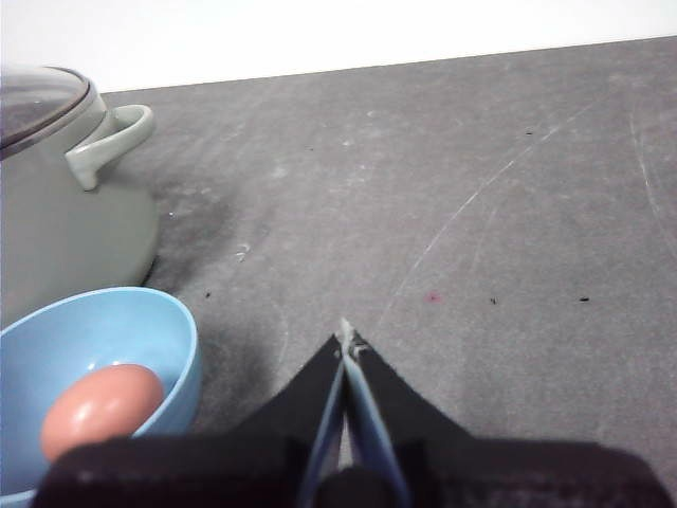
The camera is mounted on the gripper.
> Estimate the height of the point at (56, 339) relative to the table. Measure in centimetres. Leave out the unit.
4.2
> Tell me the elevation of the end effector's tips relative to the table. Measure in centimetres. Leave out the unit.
11.6
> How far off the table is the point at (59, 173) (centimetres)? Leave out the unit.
11.5
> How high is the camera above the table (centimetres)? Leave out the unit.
21.7
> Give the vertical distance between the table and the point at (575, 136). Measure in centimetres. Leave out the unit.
0.0
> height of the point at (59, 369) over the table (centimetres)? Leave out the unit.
2.8
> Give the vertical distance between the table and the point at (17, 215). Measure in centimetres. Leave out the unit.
10.7
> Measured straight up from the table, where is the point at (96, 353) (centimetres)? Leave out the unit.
2.6
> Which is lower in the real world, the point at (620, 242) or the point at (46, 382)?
point at (620, 242)
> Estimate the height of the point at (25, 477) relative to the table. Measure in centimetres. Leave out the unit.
1.9
